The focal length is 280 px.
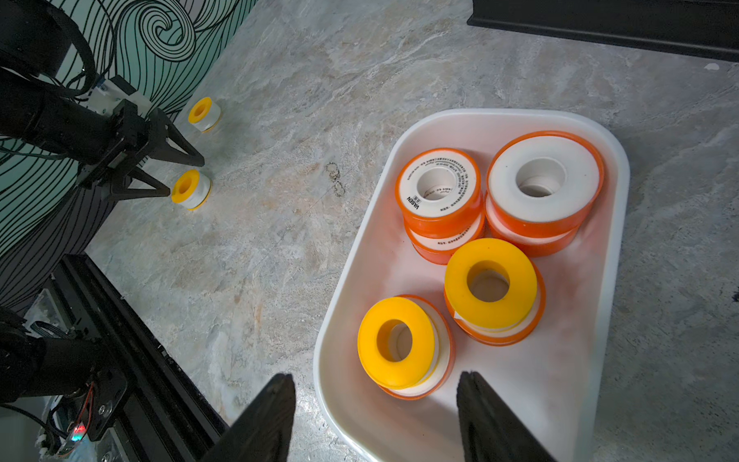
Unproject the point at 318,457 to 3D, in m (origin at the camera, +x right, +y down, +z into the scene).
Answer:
(-0.044, 0.181, 0.237)

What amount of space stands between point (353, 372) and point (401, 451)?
59mm

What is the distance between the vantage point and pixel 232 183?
427 mm

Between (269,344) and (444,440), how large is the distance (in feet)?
0.618

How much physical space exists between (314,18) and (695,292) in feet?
2.047

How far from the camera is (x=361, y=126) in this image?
363 mm

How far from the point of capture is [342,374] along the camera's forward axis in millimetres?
207

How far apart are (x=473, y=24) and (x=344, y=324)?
37.3 centimetres

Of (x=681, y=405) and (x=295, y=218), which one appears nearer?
(x=681, y=405)

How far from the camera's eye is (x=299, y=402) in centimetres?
25.9

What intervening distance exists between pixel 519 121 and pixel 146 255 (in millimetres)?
545

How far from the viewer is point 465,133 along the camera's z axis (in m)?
0.238

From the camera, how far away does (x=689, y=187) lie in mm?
204

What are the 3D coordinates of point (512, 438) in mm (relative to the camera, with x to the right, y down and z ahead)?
(35, 47, 68)

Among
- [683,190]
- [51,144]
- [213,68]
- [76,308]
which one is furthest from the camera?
[213,68]

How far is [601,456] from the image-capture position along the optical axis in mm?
171

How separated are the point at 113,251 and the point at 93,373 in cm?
21.1

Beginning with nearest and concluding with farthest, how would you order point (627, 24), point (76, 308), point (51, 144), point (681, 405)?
point (681, 405)
point (627, 24)
point (51, 144)
point (76, 308)

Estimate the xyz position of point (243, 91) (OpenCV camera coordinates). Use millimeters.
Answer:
(-237, -245, 520)

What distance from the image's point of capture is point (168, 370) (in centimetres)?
34.0

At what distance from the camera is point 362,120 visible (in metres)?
0.365

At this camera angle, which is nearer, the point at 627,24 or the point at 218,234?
the point at 627,24

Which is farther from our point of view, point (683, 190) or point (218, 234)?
point (218, 234)
